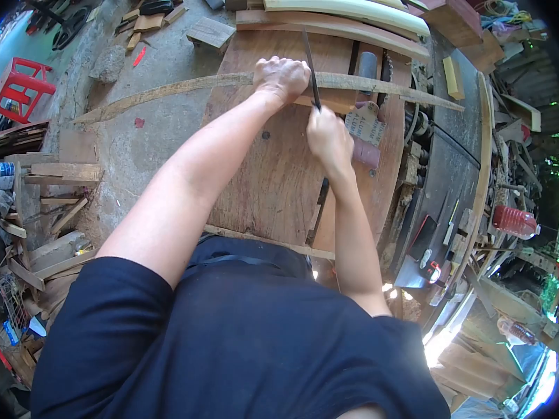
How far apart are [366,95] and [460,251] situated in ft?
2.115

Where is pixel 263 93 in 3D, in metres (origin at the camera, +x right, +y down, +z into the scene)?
(-0.024, -0.185, 0.306)

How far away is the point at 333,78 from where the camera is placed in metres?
0.351

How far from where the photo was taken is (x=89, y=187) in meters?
1.045

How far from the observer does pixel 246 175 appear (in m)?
0.429

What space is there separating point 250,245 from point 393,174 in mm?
375

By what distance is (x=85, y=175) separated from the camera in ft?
3.186

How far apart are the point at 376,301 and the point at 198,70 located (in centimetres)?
146.8

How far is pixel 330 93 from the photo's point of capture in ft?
1.214

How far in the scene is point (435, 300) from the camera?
61.7cm

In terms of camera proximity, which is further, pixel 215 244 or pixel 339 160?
pixel 215 244

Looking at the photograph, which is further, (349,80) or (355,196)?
(349,80)

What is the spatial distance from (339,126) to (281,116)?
5.94 inches

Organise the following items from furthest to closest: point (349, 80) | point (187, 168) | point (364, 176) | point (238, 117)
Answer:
point (364, 176) → point (349, 80) → point (238, 117) → point (187, 168)

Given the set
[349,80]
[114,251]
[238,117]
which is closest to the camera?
[114,251]

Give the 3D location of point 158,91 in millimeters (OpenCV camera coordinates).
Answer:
(-223, -222, 311)

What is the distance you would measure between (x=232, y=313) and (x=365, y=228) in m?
0.238

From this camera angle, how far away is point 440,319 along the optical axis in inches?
36.85

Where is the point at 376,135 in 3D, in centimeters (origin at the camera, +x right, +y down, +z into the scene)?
(22.7, -17.3, 44.3)

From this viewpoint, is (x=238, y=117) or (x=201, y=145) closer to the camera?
(x=201, y=145)

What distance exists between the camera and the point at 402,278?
0.610 m

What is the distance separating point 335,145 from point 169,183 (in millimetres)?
238

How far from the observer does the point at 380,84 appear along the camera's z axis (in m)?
0.364
